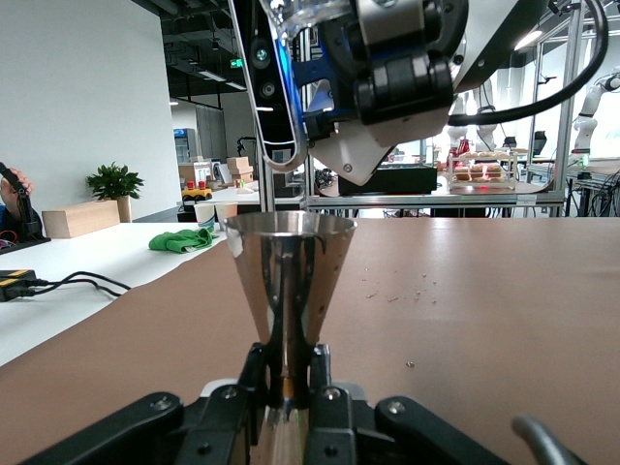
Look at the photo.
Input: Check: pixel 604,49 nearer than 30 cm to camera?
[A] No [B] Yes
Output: [B] Yes
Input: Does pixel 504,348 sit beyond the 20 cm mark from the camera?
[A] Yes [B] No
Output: [A] Yes
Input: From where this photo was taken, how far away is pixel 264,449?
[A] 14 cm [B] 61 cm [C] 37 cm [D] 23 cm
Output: [A] 14 cm
